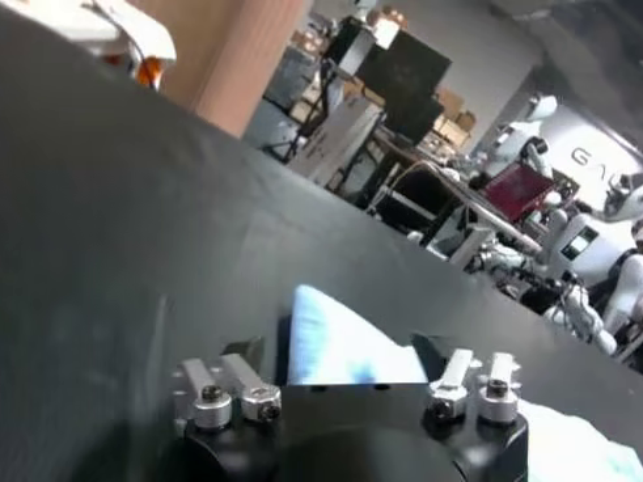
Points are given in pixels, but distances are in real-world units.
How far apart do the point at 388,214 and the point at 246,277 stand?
3.91 meters

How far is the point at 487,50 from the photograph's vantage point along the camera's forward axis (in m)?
5.79

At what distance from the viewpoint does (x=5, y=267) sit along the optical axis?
0.634 ft

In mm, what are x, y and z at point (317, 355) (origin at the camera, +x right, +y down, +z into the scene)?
(-2, 62, 234)

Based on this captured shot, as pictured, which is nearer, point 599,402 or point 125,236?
point 125,236

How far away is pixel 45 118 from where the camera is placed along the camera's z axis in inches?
12.69

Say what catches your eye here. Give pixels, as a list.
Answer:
- T-shirt (343, 343)

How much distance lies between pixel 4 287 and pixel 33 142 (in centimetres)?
14.7

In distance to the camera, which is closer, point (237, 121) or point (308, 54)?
point (237, 121)

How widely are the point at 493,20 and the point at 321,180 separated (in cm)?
464.1

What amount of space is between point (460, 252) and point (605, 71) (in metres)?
5.08

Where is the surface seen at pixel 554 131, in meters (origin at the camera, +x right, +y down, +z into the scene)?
(3.099, -1.452, 5.670)

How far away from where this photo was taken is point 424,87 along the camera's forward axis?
2.08 m

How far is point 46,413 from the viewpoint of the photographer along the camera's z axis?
6.00 inches

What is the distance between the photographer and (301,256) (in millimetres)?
374

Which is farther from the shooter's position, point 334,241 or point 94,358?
point 334,241

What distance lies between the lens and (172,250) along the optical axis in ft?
0.90

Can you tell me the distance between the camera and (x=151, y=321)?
0.22 m
